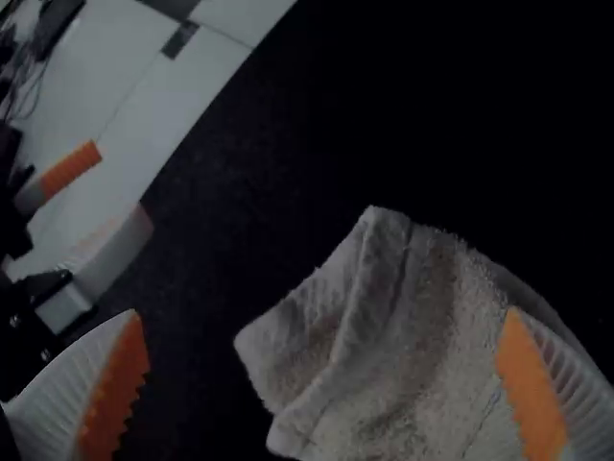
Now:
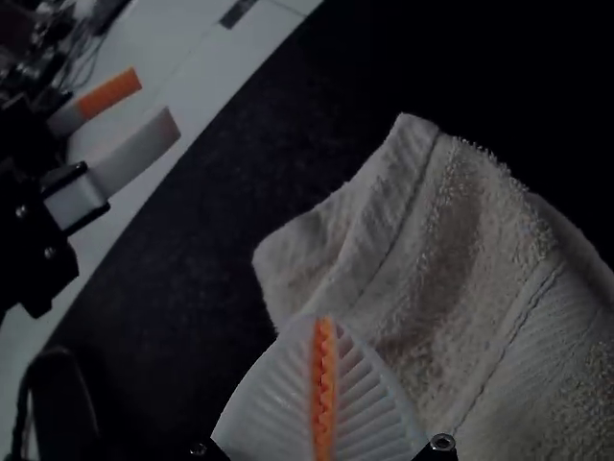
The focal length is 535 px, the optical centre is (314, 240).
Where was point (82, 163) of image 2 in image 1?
[67, 272]
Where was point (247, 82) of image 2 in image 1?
[198, 123]
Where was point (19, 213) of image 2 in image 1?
[13, 323]
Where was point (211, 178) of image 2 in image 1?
[171, 227]
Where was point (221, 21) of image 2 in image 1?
[163, 51]
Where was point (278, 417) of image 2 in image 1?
out of view
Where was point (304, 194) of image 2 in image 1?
[267, 248]
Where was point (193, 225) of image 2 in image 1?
[158, 276]
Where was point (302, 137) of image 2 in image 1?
[259, 187]
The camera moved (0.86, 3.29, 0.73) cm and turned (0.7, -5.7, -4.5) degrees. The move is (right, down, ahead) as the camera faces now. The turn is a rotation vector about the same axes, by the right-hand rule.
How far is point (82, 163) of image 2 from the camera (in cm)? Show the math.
Same point in image 1: (67, 272)
Lens distortion: too large to triangulate
Estimated depth: about 16.5 cm
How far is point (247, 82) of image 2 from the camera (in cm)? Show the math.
Same point in image 1: (198, 123)
Lens distortion: too large to triangulate
Estimated depth: about 39.4 cm
